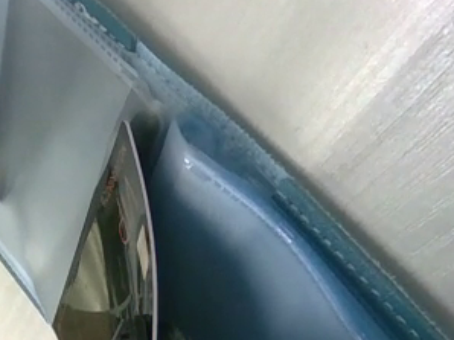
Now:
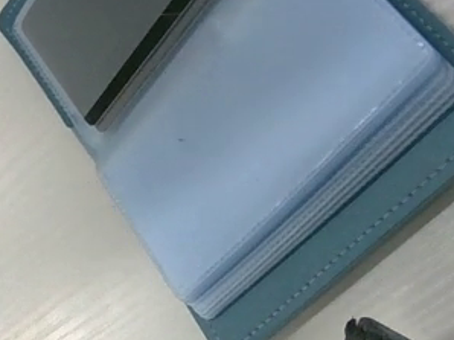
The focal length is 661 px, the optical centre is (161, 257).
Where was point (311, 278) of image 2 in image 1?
out of view
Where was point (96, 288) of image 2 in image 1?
out of view
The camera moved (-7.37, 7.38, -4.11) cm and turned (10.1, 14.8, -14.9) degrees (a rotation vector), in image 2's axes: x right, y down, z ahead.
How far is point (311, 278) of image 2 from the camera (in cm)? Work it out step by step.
In image 1: out of view, so can't triangulate
Depth ≈ 17.6 cm
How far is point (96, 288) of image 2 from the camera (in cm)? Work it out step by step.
In image 1: out of view, so can't triangulate
Depth ≈ 23.4 cm
